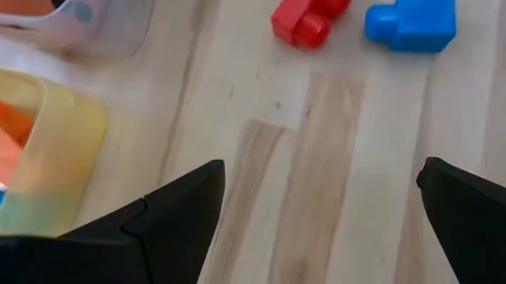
If the camera image were flipped horizontally, on which side of the red block located at (316, 1) would the orange block located at (5, 149) appear, left or right? -> right
Were the orange block located at (5, 149) dragged directly away from the gripper, would it drift right or left in this view? -> left
Quick one: tapping the red block located at (316, 1) to move it nearer the blue block located at (410, 24). right or left side, as seen in the image? -> left
